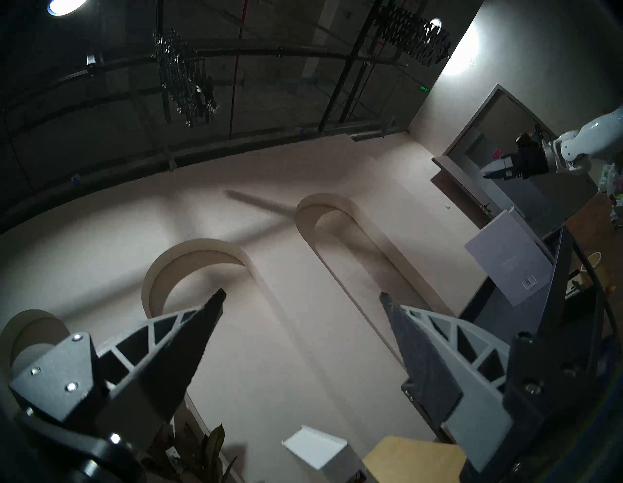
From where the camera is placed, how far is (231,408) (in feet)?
4.537

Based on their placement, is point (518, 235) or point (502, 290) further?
point (502, 290)

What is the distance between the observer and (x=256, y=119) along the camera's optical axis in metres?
4.309

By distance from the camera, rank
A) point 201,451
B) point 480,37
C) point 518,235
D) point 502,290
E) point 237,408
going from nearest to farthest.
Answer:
point 518,235, point 502,290, point 201,451, point 237,408, point 480,37

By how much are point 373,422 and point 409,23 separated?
297.6 centimetres

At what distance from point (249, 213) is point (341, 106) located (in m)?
3.433

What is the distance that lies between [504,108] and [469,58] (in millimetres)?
930

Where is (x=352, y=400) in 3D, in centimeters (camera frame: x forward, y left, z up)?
(143.1, -30.4, -103.8)

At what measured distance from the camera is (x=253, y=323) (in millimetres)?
1724

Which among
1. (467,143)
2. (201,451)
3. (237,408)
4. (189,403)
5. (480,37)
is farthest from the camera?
(467,143)

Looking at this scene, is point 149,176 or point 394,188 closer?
point 149,176

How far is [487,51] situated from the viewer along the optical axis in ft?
8.706

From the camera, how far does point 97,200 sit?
5.572ft

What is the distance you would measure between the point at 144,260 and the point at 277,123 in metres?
3.942

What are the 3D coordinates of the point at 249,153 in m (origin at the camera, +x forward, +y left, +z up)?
(2.481, 0.599, 0.923)

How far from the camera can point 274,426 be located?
4.538 ft

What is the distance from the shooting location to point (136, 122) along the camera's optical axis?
3020 millimetres

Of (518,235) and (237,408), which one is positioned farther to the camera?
(237,408)

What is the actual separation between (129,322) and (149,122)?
3.005 meters

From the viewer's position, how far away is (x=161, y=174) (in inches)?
79.18

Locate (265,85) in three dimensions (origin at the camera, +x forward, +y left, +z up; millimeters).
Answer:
(3875, 680, 2670)

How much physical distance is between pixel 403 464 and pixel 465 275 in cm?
237.5

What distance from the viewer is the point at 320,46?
3198 mm
